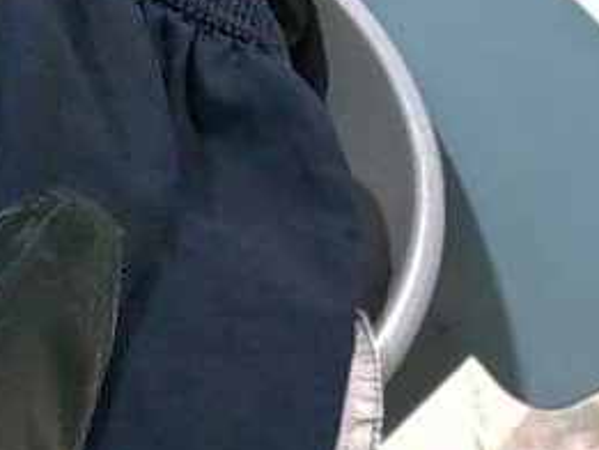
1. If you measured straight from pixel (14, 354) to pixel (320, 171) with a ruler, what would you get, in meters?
About 0.271 m.
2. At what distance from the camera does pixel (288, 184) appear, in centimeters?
About 33.2 cm.
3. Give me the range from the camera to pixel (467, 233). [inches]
About 18.7 in.
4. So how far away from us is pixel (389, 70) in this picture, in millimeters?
About 412 mm.
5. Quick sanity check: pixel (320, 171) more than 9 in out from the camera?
Yes.
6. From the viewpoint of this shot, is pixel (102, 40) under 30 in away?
Yes.
